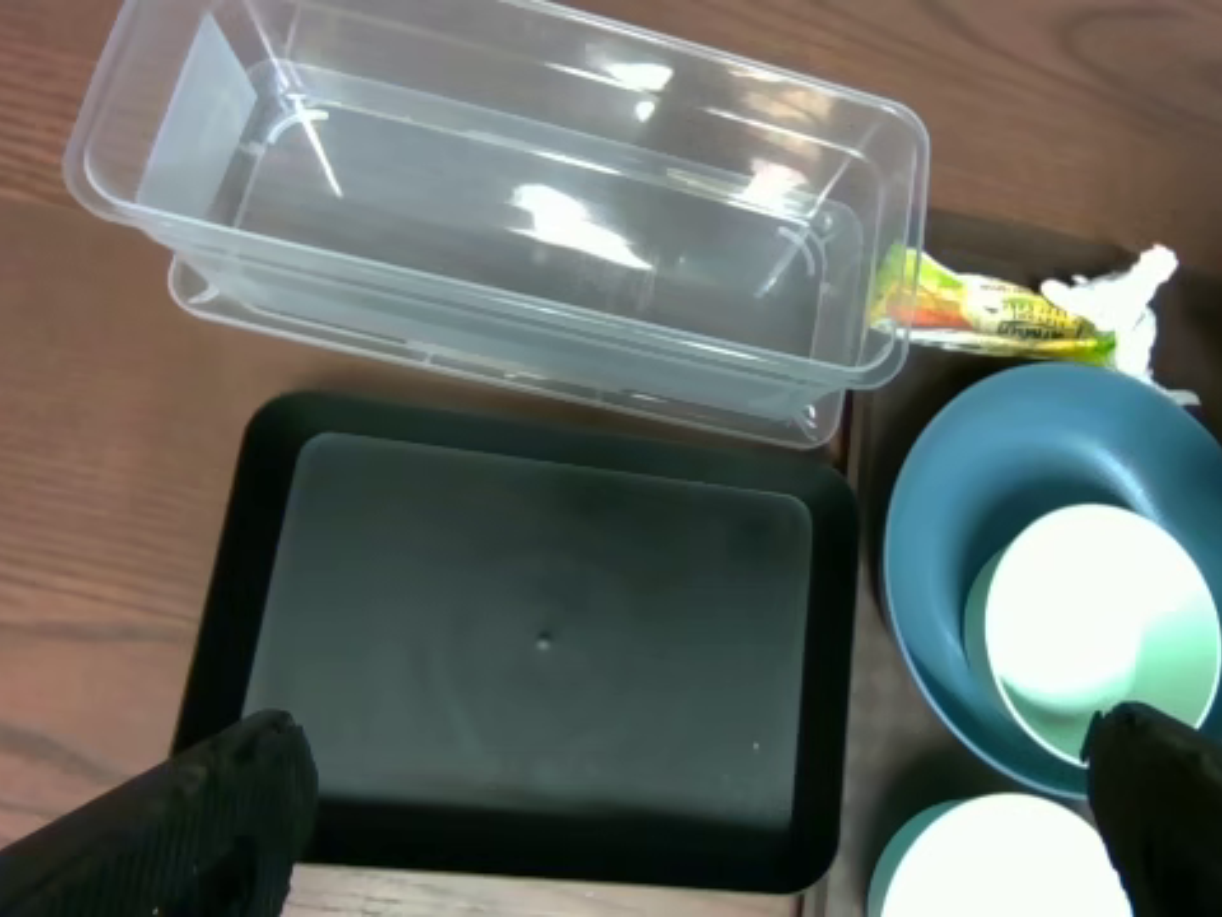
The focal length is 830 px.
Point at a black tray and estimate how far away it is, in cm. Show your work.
Position in the image: (530, 607)
Endpoints: (206, 613), (847, 698)
Size in pixels = √((847 − 206)² + (698 − 613)²) = 647 px
True size ≈ 28.8 cm
Distance from the camera = focal length × true size / size in pixels = 830 × 28.8 / 647 = 36.9 cm
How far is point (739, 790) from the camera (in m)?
0.382
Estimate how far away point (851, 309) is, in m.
0.394
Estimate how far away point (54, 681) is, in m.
0.346
